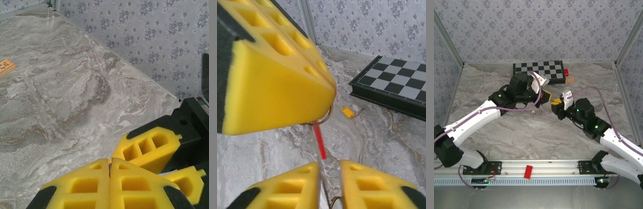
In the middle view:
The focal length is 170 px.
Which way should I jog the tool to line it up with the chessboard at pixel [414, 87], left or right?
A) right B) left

A

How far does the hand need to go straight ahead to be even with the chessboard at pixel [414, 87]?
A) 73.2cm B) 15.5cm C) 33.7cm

C

